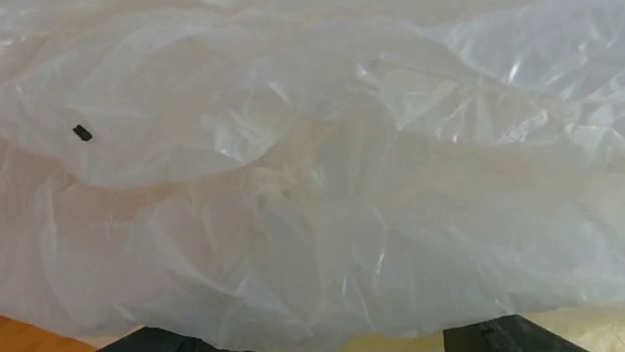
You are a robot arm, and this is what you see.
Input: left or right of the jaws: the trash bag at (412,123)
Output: right
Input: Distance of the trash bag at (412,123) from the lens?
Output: 10.5 cm
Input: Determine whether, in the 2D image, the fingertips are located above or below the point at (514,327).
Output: above
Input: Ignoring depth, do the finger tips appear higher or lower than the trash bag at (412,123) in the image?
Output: lower
